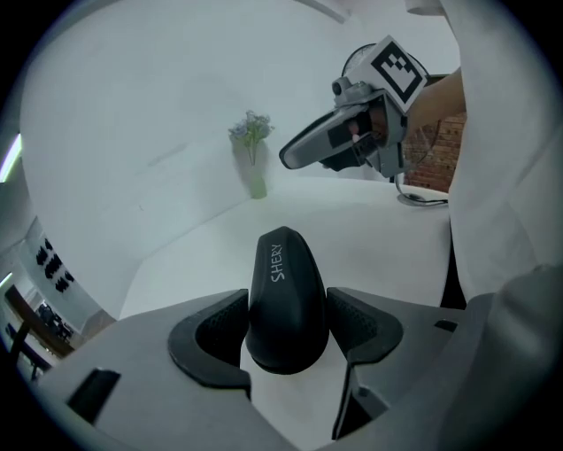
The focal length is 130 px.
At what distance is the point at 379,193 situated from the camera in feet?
0.98

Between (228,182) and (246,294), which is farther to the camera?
(228,182)

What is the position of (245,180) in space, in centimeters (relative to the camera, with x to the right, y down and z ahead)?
(-15.0, -18.8, 53.0)

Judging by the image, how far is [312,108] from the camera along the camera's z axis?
1.866 ft

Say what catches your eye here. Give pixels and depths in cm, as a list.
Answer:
- case (285, 300): 9.7 cm

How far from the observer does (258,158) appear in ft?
1.74

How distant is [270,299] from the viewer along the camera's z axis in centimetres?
10.1

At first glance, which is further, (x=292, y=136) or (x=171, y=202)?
(x=292, y=136)

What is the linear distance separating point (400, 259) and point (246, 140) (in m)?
0.51

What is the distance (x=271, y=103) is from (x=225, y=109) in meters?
0.21

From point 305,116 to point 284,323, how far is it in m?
0.81

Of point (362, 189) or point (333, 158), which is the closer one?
point (333, 158)

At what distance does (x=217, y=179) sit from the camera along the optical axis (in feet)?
1.55

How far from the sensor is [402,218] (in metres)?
0.20

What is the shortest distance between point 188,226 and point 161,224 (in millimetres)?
106

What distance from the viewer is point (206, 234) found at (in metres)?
0.40

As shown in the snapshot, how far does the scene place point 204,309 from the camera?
6.8cm

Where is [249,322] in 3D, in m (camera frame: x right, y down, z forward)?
(-0.029, 0.085, 0.101)
